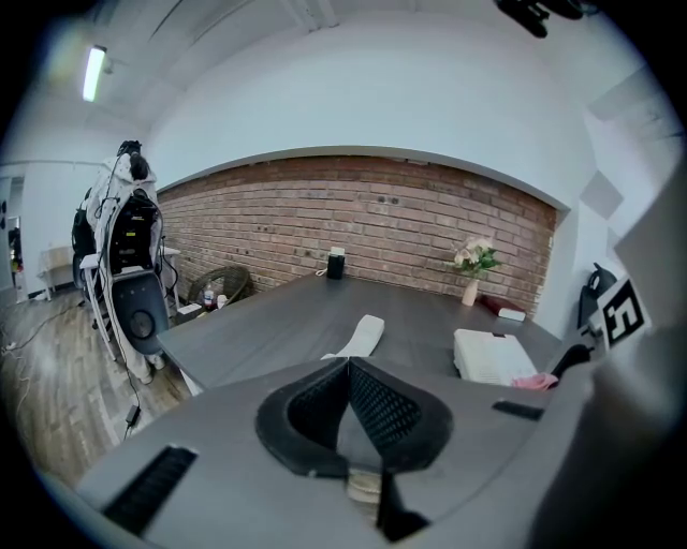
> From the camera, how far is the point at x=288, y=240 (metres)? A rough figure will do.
Approximately 0.98 metres.
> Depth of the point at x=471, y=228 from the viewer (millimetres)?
712 millimetres or so.
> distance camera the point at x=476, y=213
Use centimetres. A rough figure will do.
Estimated at 69 centimetres.
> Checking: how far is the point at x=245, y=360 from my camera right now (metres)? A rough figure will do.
The depth is 0.22 metres.
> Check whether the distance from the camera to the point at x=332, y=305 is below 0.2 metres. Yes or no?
no
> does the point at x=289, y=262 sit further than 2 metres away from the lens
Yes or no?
no
